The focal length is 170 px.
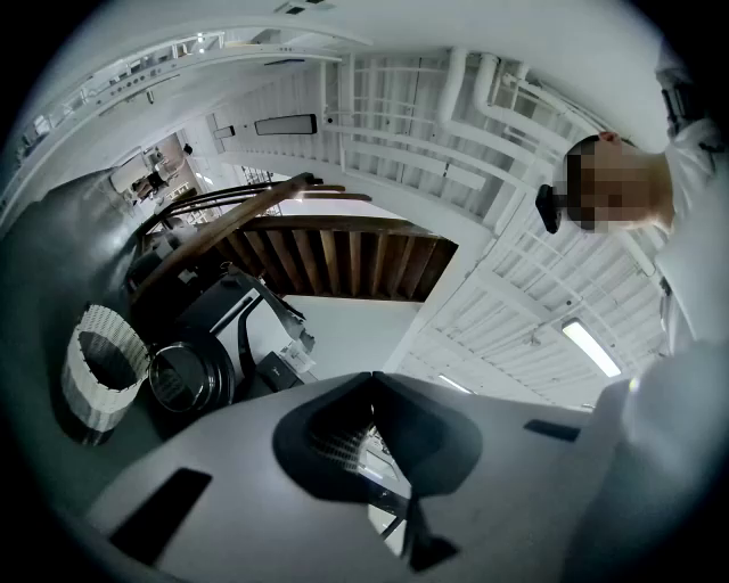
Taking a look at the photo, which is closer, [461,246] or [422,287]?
[461,246]

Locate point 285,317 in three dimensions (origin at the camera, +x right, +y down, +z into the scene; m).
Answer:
(-0.540, 0.178, 1.066)

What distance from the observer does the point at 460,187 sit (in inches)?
49.41

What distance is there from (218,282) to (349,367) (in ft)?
5.696

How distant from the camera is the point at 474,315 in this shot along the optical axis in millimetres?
2241

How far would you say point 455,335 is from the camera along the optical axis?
2.812 meters

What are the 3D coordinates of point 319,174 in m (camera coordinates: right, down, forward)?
(-0.573, -1.395, 1.806)

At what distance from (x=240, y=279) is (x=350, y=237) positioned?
993mm

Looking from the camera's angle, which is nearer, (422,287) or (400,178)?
(400,178)

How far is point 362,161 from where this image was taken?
1.611 metres

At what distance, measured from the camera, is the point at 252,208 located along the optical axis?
147.2 centimetres

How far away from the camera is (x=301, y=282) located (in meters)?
2.387

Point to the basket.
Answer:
(104, 370)

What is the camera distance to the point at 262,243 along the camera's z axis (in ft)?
5.733

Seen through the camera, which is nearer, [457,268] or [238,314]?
[238,314]

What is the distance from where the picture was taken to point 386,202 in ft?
5.131

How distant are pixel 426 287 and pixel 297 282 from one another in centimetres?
182.5

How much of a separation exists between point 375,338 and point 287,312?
1.474 metres
